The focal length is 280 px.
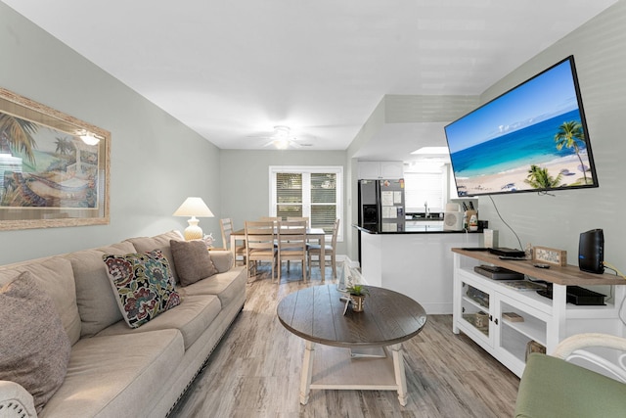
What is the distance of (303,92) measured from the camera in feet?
9.67

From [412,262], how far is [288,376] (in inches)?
73.0

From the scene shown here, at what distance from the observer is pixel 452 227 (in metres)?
3.23

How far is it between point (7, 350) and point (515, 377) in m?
2.82

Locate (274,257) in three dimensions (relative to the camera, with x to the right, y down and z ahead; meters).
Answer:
(-0.61, 0.77, 4.41)

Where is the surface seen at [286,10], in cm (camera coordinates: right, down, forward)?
(-17, -122, 172)

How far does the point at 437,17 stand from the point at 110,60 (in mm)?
2531

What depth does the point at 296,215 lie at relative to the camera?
622cm

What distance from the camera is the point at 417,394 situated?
181 cm

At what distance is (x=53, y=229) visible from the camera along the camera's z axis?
2.04 metres

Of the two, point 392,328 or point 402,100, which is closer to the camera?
point 392,328

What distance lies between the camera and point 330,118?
3.82 m

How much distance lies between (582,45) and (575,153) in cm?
85

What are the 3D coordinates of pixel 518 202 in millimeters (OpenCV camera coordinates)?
(1824, -61, 2480)

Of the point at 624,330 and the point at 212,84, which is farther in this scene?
the point at 212,84

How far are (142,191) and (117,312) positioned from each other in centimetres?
163

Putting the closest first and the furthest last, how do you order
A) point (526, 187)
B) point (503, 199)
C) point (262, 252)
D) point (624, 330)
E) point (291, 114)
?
1. point (624, 330)
2. point (526, 187)
3. point (503, 199)
4. point (291, 114)
5. point (262, 252)

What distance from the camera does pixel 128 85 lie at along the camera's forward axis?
281cm

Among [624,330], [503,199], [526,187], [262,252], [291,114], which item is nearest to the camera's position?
[624,330]

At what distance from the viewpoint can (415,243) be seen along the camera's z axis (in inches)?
125

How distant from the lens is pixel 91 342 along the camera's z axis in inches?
61.4

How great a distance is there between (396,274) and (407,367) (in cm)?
119

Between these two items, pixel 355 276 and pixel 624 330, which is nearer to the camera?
pixel 624 330
